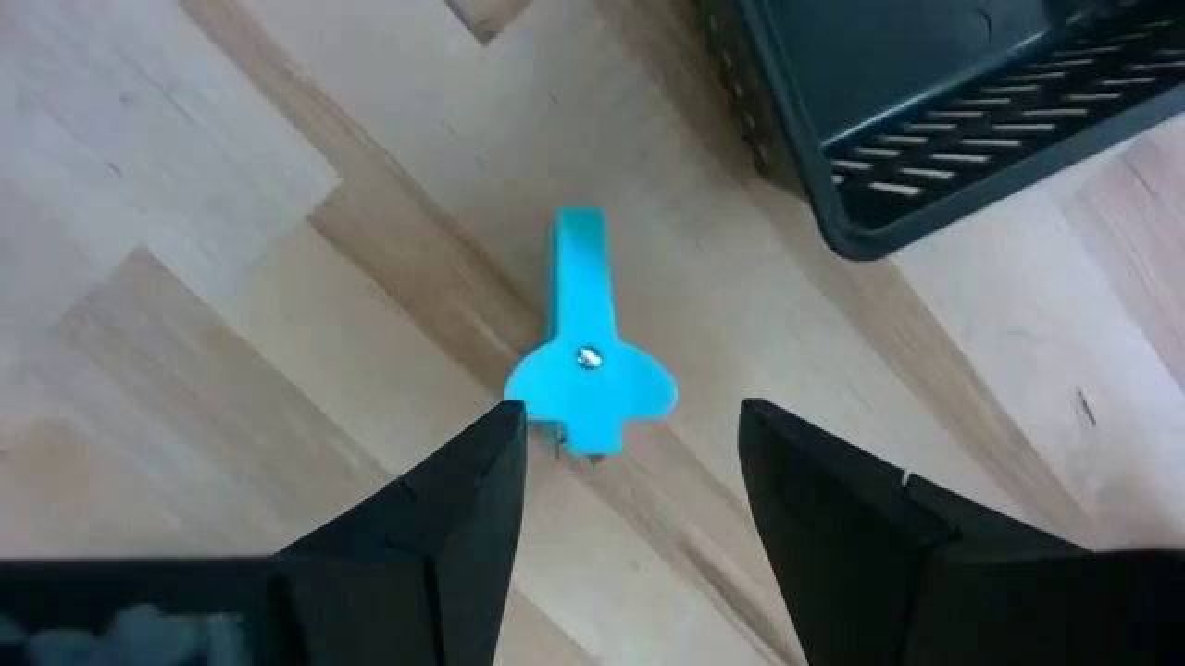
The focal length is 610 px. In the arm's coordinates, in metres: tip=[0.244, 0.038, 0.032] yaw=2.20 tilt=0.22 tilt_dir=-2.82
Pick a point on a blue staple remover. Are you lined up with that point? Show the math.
Blue staple remover: pixel (584, 361)
Spot straight below the gripper: (631, 403)
Offset right in the image ≈ -0.011 m
Offset up in the image ≈ 0.009 m
Image right, in the arm's axes = (cos(yaw), sin(yaw)) = (cos(2.20), sin(2.20)) = (-0.589, 0.808)
Image up, in the arm's axes = (-sin(yaw), cos(yaw)) = (-0.808, -0.589)
Move = offset right × image right + offset up × image up = -0.011 × (-0.589, 0.808) + 0.009 × (-0.808, -0.589) = (-0.001, -0.014) m
Goal = tip + move = (0.244, 0.038) + (-0.001, -0.014) = (0.243, 0.024) m
Distance to move = √((-0.001)² + (-0.014)²) = 0.014 m
Lined up (within 0.02 m)? 0.014 < 0.02, so yes
